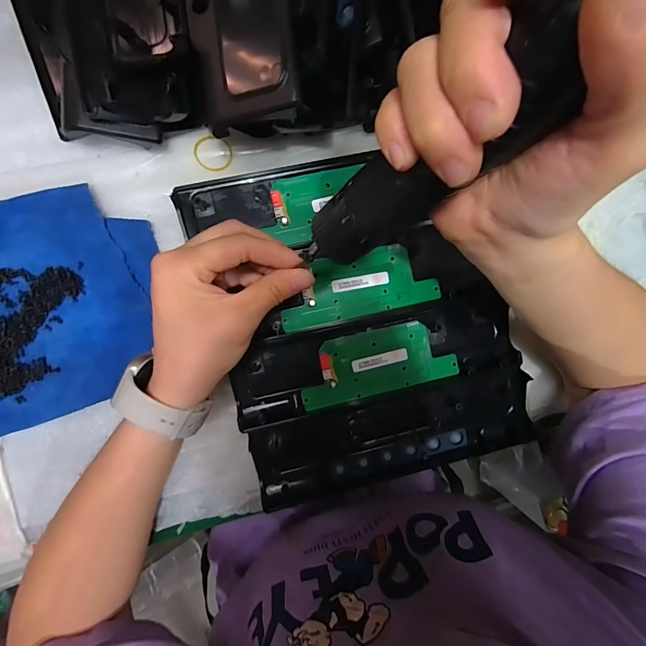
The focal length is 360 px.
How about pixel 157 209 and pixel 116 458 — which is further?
pixel 157 209

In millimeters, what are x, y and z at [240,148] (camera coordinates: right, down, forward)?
(-69, -146, 305)

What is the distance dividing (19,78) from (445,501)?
465 millimetres

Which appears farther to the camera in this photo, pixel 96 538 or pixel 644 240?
pixel 644 240

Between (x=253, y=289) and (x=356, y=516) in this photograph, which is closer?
(x=253, y=289)

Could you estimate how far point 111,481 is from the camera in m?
0.229

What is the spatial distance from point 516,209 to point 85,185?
11.97 inches

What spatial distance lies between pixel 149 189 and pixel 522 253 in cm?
27.9

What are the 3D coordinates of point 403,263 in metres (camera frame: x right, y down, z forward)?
(0.069, -0.051, 0.311)

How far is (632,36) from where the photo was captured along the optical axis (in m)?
0.079

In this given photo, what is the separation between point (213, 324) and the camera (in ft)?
0.682

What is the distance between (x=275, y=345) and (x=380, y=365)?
93 millimetres

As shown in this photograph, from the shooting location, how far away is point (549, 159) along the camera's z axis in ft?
0.397

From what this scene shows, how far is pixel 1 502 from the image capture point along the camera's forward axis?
0.946 feet

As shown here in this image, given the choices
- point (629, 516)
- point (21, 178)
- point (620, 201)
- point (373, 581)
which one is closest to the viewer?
point (629, 516)

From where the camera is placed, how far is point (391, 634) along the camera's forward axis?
0.215 m

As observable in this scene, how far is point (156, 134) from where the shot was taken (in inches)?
10.78

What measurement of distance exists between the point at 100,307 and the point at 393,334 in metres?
0.240

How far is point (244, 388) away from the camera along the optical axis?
30.7 cm

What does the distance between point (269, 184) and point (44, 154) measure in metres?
0.177

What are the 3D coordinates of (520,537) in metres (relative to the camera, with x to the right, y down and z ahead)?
(0.138, 0.150, 0.254)

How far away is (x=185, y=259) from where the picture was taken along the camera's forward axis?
19.7cm

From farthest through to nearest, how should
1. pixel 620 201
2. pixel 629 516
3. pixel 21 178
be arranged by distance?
pixel 620 201
pixel 21 178
pixel 629 516
